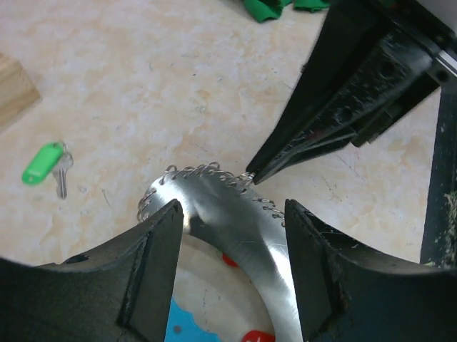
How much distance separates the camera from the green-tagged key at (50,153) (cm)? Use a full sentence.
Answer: From the viewpoint of this photo, the green-tagged key at (50,153) is 27.4 cm away.
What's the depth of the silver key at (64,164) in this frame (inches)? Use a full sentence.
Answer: The silver key at (64,164) lies at roughly 10.9 in from the camera.
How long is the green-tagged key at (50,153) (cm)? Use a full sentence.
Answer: Tip to tip, the green-tagged key at (50,153) measures about 4.9 cm.
